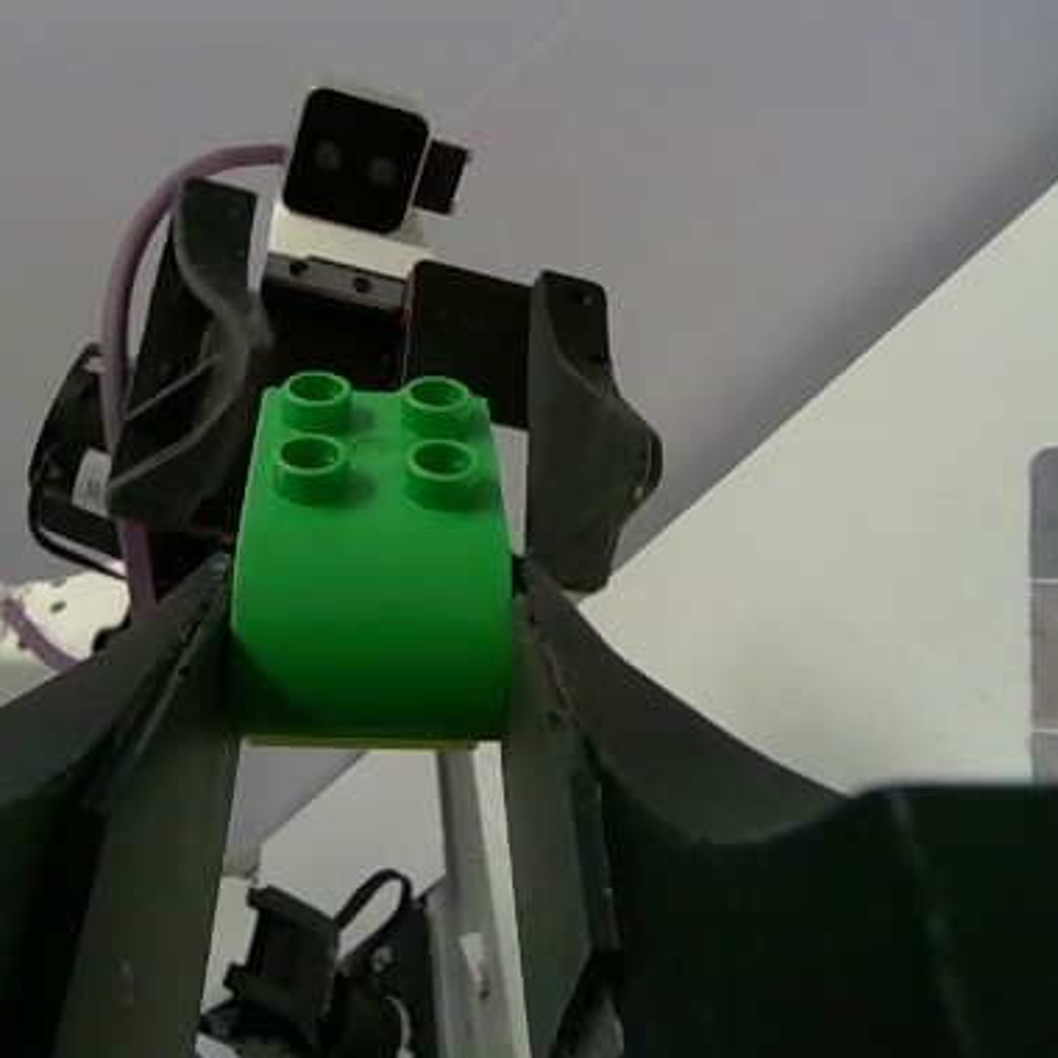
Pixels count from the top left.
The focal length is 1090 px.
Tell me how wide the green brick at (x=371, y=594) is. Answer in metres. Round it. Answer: 0.03 m.
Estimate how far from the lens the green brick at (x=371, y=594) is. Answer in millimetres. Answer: 122 mm.
